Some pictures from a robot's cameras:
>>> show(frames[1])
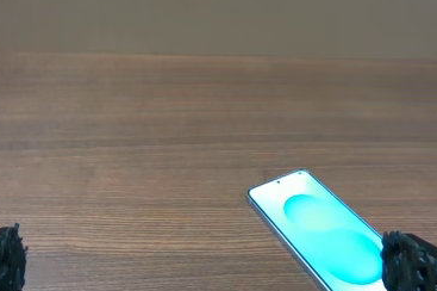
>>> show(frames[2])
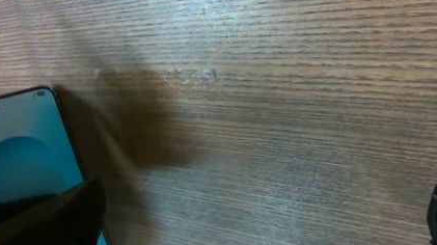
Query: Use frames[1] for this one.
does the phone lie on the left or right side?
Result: right
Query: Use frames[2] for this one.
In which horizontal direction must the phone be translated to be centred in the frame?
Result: right
